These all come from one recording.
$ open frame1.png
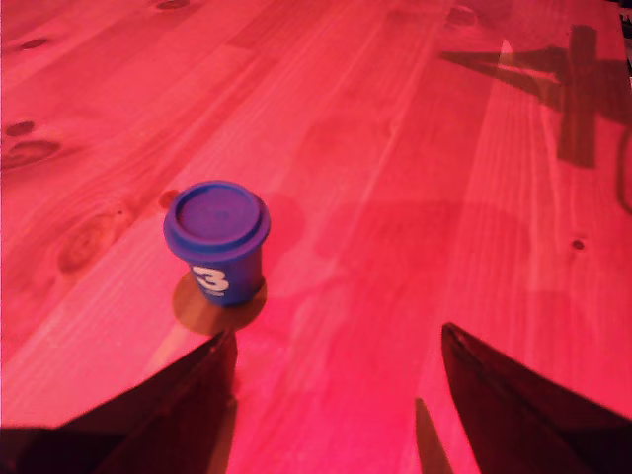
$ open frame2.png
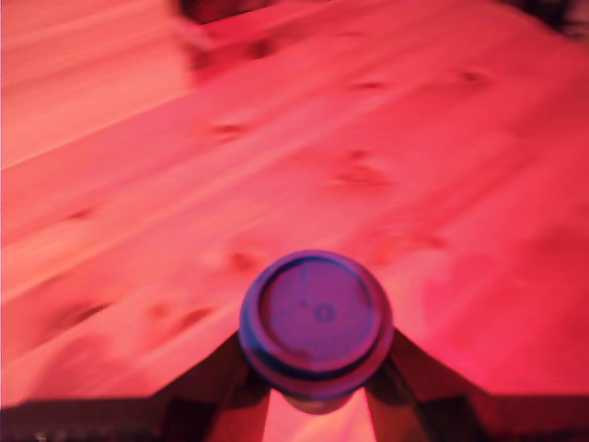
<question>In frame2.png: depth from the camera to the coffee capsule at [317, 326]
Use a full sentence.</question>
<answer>The depth at the coffee capsule at [317, 326] is 8.7 centimetres.</answer>
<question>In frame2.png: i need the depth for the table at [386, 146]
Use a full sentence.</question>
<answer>The camera sees the table at [386, 146] at a depth of 38.6 centimetres.</answer>
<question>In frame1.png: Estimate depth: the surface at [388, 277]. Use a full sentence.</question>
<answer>By my estimate, the surface at [388, 277] is 18.7 centimetres from the camera.</answer>
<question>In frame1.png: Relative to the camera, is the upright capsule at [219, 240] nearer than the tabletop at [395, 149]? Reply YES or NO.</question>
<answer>YES</answer>
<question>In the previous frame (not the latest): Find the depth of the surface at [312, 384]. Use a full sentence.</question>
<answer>The distance from the camera to the surface at [312, 384] is 15.6 centimetres.</answer>
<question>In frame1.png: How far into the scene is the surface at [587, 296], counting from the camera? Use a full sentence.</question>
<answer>Seen from the camera, the surface at [587, 296] lies at a depth of 18.4 centimetres.</answer>
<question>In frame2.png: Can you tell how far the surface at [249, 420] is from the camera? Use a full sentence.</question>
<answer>In camera coordinates, the surface at [249, 420] has a depth of 9.2 centimetres.</answer>
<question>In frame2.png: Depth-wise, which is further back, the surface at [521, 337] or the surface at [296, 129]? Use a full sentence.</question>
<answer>Given the surface at [521, 337] and the surface at [296, 129], the farther one from the lens is the surface at [296, 129].</answer>
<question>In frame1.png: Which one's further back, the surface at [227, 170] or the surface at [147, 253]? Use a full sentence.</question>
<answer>Of the surface at [227, 170] and the surface at [147, 253], the camera is farther from the surface at [227, 170].</answer>
